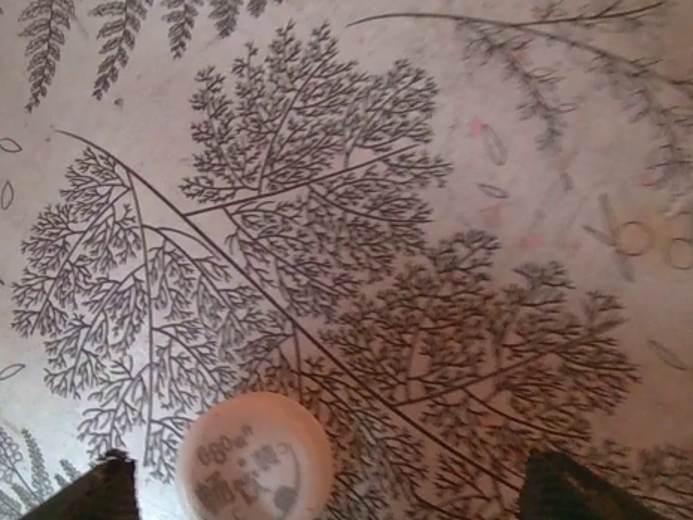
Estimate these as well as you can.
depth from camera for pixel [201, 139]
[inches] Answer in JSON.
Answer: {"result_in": 5.1}
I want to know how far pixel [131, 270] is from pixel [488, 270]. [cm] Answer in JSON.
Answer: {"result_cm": 7.7}
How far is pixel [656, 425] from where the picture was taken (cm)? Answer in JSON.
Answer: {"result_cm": 10.9}
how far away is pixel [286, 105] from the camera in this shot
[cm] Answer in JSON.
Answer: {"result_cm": 12.9}
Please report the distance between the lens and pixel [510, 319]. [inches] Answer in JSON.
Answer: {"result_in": 4.5}
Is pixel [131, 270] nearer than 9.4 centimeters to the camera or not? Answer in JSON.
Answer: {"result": false}
